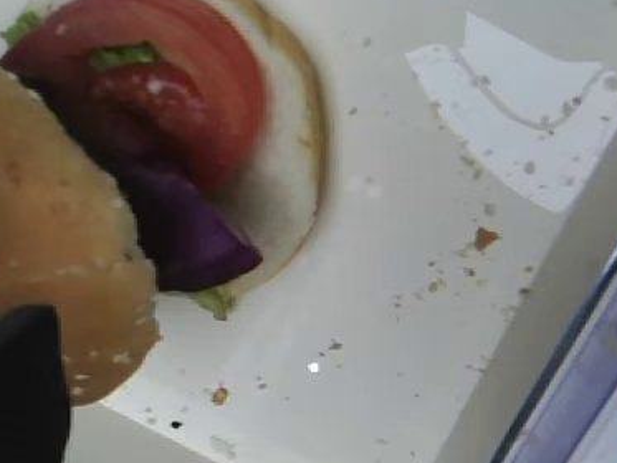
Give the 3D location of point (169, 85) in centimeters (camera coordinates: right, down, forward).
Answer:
(-3.3, -3.5, 19.3)

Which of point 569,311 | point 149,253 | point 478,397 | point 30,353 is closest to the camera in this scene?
point 30,353

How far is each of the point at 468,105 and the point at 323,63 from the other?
0.125 feet

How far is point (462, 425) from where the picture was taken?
241 mm

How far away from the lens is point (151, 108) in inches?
7.71

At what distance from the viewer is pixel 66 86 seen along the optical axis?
7.89 inches

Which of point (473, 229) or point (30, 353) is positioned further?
point (473, 229)

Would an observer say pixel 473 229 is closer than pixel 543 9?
No

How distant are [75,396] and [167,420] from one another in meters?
0.10

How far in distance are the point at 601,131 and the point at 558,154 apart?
0.01 metres

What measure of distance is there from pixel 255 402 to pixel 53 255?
0.12 m

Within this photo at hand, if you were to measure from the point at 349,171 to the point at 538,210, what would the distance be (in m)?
0.05

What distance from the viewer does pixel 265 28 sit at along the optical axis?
0.19 m

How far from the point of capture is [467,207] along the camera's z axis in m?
0.21

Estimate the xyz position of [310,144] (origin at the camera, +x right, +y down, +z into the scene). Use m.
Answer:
(0.000, -0.021, 0.199)

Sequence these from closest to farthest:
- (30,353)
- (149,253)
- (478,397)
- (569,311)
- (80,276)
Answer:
(30,353), (80,276), (149,253), (569,311), (478,397)

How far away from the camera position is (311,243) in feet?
0.75

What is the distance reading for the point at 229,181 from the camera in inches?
8.15

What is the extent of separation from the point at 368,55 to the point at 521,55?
3.8 cm

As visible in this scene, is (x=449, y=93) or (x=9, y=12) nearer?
(x=449, y=93)

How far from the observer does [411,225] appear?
215 mm

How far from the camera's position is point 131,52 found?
195mm

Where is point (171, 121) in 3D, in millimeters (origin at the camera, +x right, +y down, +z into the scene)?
(-33, -27, 196)
